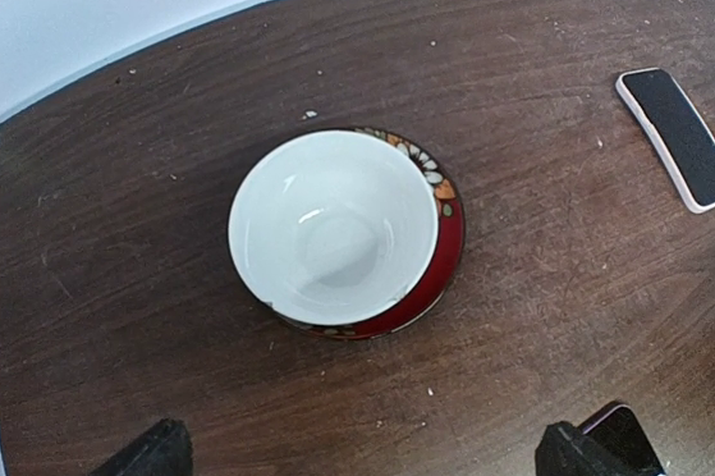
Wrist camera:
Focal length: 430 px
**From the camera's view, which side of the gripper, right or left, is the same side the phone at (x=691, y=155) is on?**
right

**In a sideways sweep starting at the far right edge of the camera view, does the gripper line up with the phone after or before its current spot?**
before

